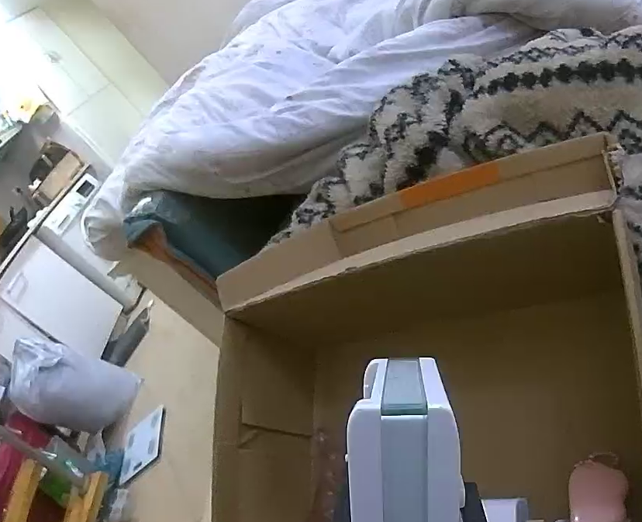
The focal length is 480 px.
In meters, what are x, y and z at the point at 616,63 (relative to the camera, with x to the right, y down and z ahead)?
(0.263, -0.209, 0.369)

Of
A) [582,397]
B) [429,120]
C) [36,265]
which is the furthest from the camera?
[36,265]

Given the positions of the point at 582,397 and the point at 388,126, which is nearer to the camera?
the point at 582,397

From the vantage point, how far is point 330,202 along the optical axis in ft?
1.757

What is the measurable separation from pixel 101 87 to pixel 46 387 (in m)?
2.465

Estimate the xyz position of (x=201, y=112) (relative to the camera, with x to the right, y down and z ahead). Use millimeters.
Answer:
(-195, -244, 730)

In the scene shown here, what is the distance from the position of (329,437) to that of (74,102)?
136.00 inches

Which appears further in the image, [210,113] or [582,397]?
[210,113]

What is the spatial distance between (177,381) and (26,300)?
1297 mm

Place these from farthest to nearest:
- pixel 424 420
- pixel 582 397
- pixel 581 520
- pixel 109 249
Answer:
pixel 109 249 > pixel 582 397 > pixel 581 520 > pixel 424 420

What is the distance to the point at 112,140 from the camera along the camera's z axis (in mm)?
3192

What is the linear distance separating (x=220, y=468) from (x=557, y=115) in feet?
1.375

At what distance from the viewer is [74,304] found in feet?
8.571

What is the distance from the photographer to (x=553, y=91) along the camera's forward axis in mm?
400

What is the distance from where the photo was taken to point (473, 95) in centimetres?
47.2

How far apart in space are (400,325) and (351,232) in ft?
0.507

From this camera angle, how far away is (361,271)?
0.291 metres

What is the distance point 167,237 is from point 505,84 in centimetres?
46.8

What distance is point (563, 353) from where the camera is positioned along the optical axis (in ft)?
0.925

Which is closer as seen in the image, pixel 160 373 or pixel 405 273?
pixel 405 273

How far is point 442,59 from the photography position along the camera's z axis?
59.1 cm

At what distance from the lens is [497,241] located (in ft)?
0.791

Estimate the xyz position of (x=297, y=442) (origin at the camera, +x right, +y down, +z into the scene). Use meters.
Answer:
(-0.023, 0.150, 0.380)
